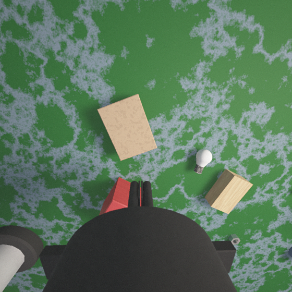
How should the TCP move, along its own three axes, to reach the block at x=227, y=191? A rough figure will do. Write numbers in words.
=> right: one hundred twenty-nine millimetres; down: forty-five millimetres; forward: fifty millimetres
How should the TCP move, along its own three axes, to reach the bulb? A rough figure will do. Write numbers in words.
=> right: eighty-six millimetres; up: five millimetres; forward: fifty-two millimetres
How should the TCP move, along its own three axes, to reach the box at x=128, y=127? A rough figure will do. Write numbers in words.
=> left: fourteen millimetres; up: fifty-four millimetres; forward: forty-three millimetres
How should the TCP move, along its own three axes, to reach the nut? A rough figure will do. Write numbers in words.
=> right: one hundred seventy-two millimetres; down: one hundred sixty-one millimetres; forward: sixty-two millimetres
